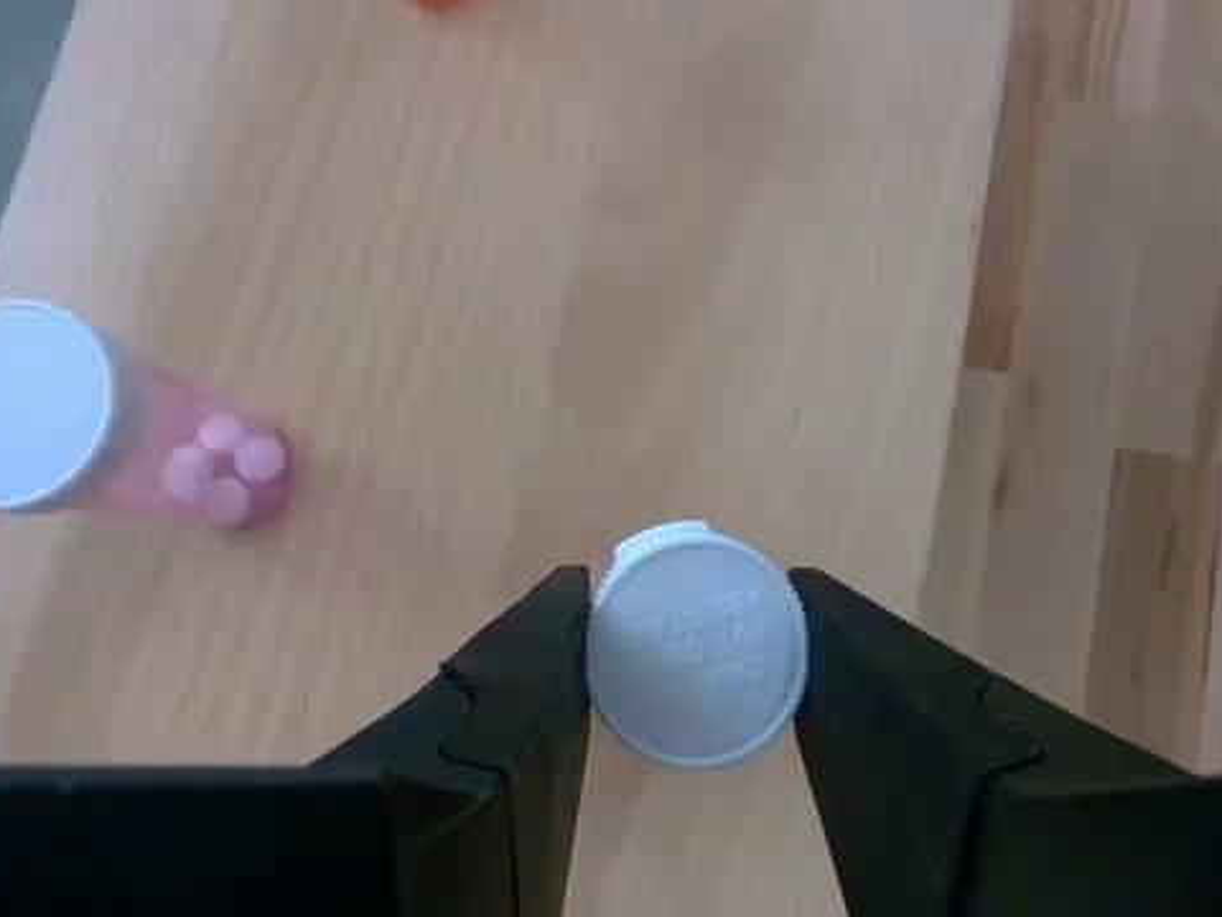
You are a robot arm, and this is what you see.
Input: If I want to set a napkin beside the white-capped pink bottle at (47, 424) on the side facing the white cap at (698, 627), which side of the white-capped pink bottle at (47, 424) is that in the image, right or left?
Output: right
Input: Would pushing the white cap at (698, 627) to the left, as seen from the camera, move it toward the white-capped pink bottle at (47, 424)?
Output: yes
